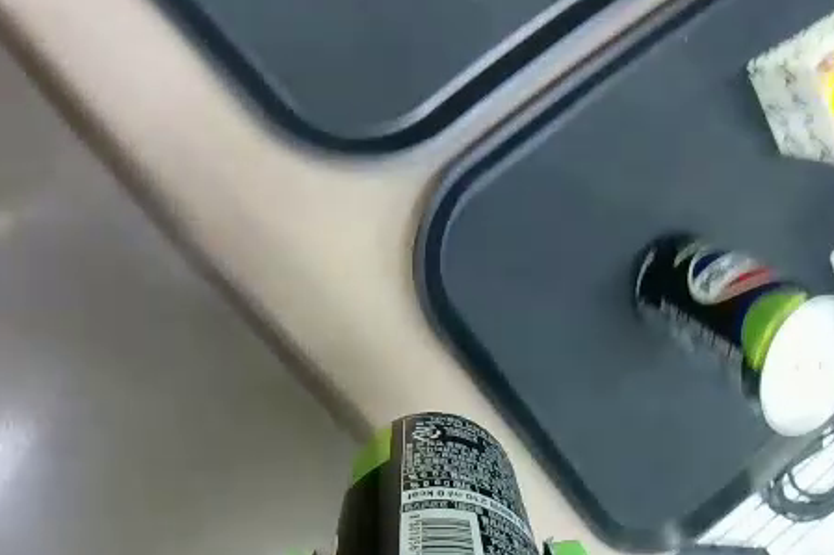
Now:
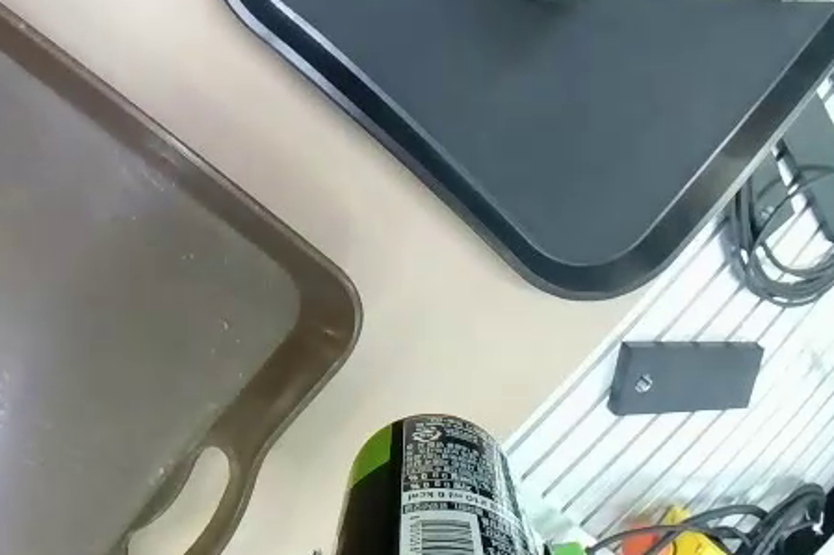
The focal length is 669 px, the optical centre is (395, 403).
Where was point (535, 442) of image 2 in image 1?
out of view
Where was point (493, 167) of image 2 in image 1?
[591, 453]
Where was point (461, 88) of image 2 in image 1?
[583, 392]
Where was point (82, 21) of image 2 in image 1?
[296, 286]
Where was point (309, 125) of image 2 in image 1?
[461, 405]
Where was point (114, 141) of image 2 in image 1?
[305, 392]
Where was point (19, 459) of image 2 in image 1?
out of view
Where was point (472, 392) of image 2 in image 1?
out of view
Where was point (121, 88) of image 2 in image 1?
[319, 349]
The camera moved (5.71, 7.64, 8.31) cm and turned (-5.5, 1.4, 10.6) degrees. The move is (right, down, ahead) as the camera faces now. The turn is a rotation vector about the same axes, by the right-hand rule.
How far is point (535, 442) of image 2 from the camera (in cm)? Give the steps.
In image 1: out of view, so can't triangulate
Estimated depth ≈ 54.2 cm
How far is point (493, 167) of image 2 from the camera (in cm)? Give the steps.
In image 1: (591, 453)
Lens distortion: too large to triangulate
Estimated depth ≈ 27.8 cm
